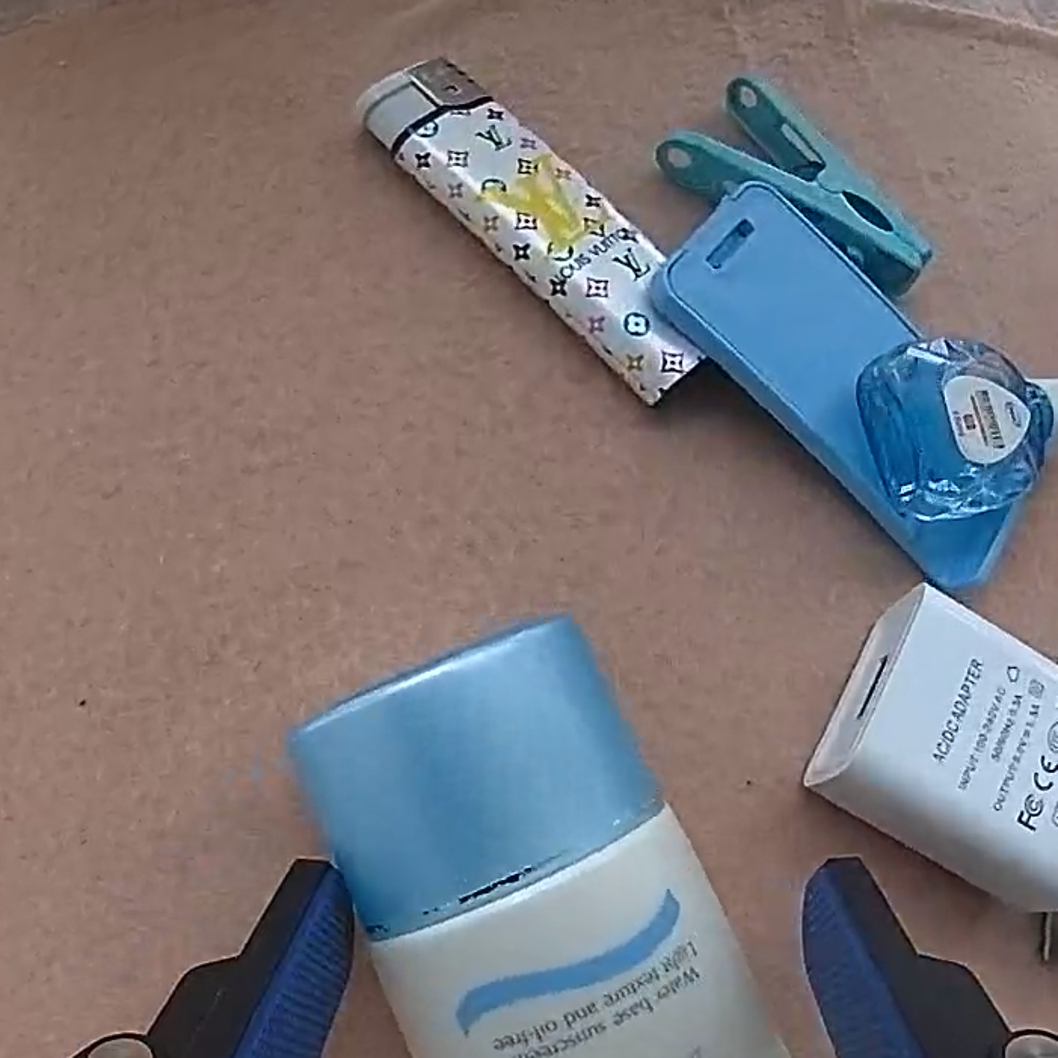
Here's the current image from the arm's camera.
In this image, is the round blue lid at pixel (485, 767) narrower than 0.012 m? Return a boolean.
False
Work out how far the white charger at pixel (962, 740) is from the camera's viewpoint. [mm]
Approximately 129 mm.
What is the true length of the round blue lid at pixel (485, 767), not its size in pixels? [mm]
Approximately 40 mm.
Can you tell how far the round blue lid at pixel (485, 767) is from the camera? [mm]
Approximately 105 mm.
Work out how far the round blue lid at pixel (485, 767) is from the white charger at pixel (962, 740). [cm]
Approximately 7.1 cm.
